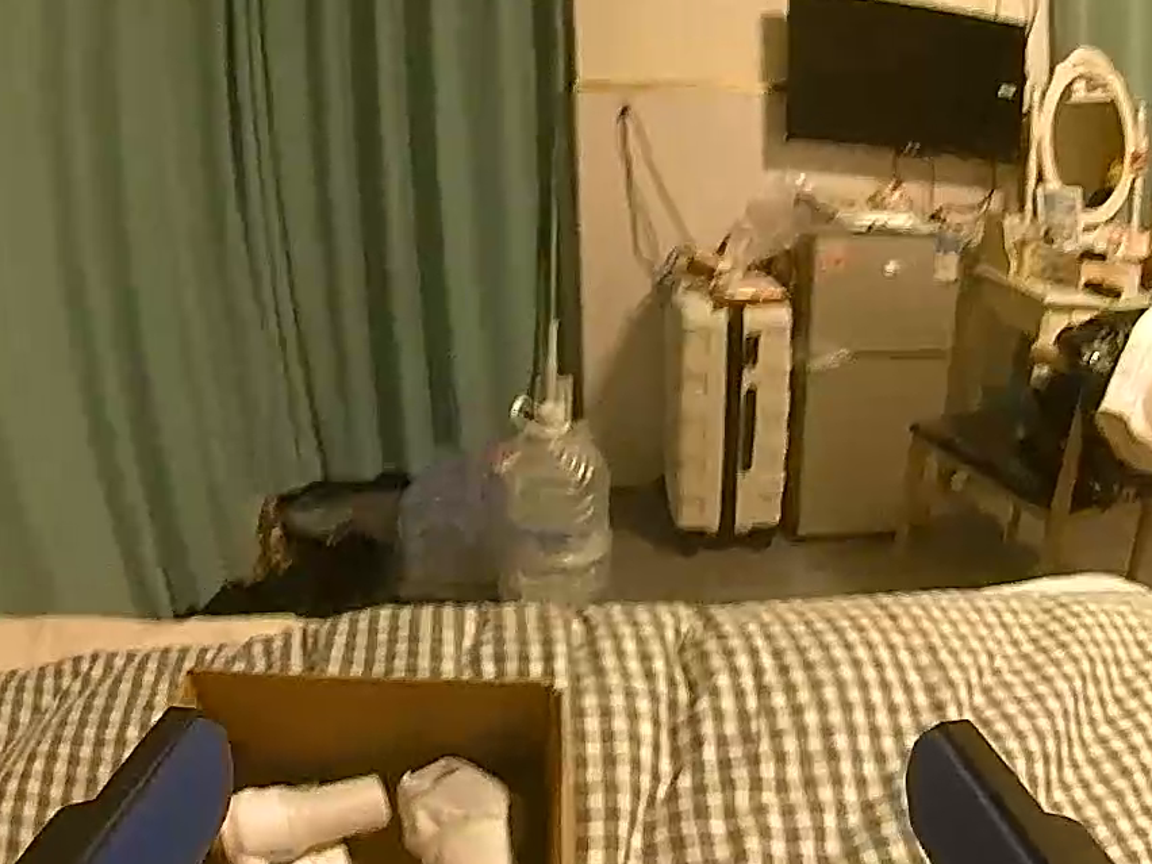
Tell me how wide the white suitcase near (x=726, y=369) is. 1 foot
Depth check: which is nearer the camera, the white suitcase near (x=726, y=369) or the box near (x=291, y=729)? the box
